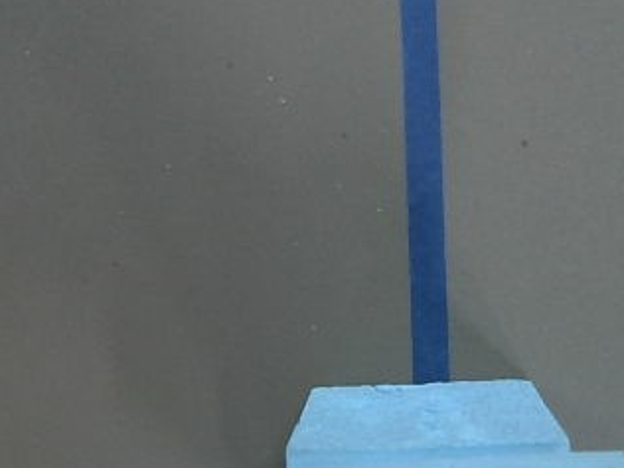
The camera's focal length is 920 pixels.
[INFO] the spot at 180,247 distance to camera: 252 millimeters
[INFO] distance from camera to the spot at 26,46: 253 millimeters
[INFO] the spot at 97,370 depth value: 257 millimeters
